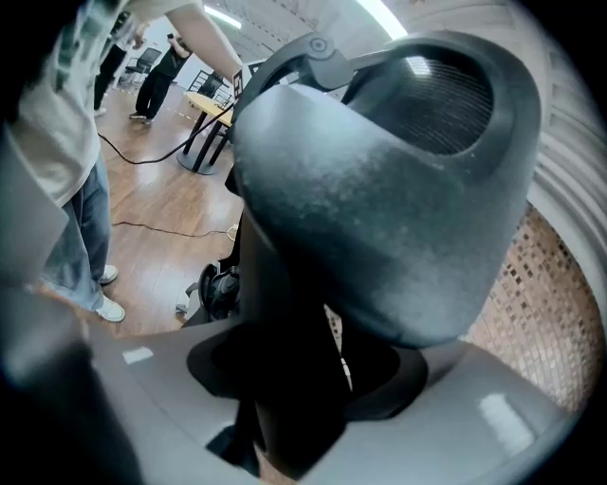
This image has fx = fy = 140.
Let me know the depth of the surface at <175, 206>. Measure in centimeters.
105
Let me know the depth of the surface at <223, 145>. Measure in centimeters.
163
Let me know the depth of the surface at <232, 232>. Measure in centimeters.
143
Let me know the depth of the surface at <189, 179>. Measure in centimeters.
133
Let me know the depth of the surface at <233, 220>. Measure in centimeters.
155
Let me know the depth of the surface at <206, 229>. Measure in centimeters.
120
